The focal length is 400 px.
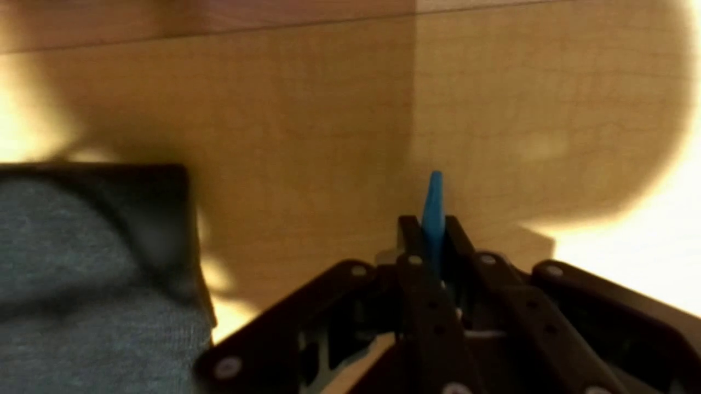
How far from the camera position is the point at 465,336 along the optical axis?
88 millimetres

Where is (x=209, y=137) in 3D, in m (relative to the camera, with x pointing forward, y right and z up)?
(0.180, -0.064, 0.027)

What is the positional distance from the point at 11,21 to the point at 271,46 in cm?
10.8

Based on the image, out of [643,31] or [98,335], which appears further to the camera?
[98,335]

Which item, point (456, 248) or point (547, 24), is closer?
point (456, 248)

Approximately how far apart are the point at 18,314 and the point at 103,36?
5.25 inches

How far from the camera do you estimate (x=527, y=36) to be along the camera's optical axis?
0.165 meters

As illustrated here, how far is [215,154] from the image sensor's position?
182mm

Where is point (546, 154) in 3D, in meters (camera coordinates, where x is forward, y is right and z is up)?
(0.180, 0.087, 0.020)

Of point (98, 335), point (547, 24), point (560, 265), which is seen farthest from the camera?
point (98, 335)

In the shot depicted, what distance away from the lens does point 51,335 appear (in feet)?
0.628

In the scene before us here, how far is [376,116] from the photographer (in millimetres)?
176

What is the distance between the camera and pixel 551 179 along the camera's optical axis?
0.184 metres

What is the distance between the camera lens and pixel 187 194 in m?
0.178

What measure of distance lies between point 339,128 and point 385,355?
4.35 inches

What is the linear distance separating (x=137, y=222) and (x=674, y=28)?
24.0 centimetres

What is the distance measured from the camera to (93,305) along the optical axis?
186mm

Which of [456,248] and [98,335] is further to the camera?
[98,335]

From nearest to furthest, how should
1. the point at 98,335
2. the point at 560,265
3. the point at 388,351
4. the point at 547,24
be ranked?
the point at 388,351
the point at 560,265
the point at 547,24
the point at 98,335

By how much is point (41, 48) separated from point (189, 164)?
0.075 meters

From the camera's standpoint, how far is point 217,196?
18.9cm

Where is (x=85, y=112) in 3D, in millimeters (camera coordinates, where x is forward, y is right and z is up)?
(178, -118, 38)
